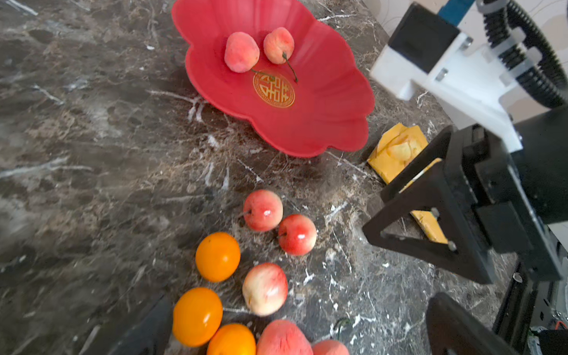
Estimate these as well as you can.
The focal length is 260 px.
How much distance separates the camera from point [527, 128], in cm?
Somewhere near 13.7 cm.
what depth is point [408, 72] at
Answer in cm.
15.1 cm, roughly.
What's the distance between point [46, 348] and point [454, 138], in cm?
roughly 27.8 cm
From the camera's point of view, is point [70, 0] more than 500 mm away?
no
